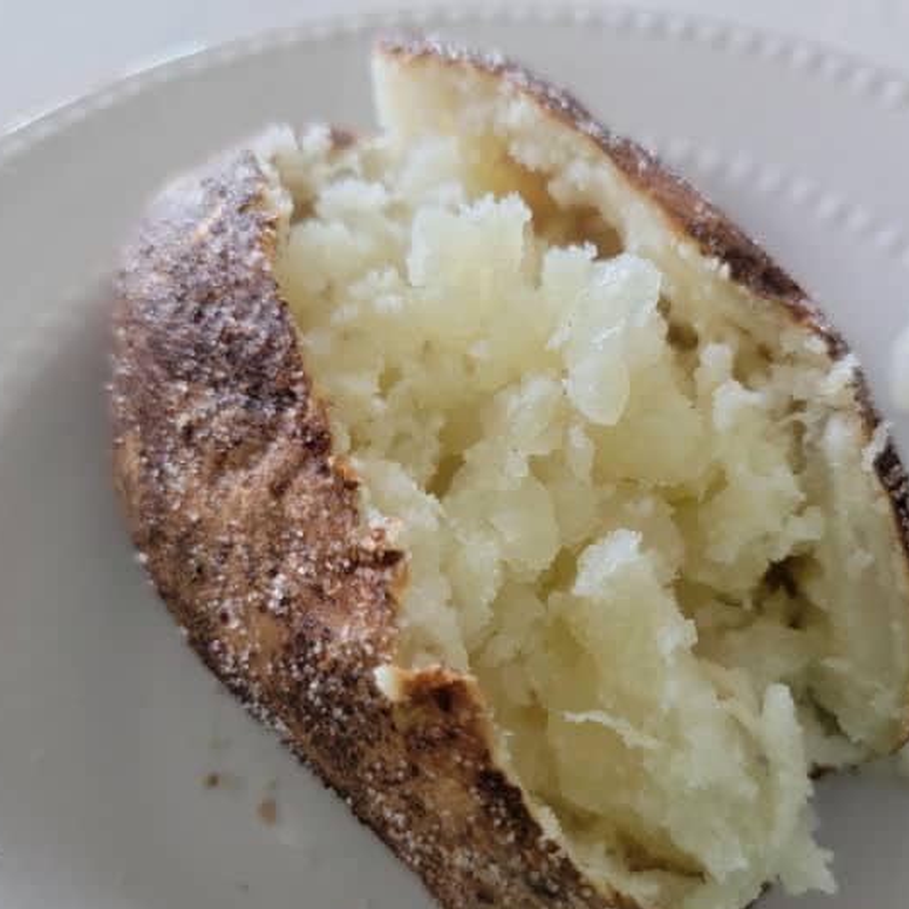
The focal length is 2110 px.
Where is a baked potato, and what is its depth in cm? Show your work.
Pixel: (520, 508)
Endpoints: (254, 140), (792, 889)
Size in pixels = √((792 - 254)² + (889 - 140)²) = 922 px
Real size ≈ 11.2 cm
Depth = focal length · real size / size in pixels = 2110 · 11.2 / 922 = 25.6 cm
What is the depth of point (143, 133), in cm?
32.3
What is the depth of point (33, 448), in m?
0.30
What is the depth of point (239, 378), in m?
0.26
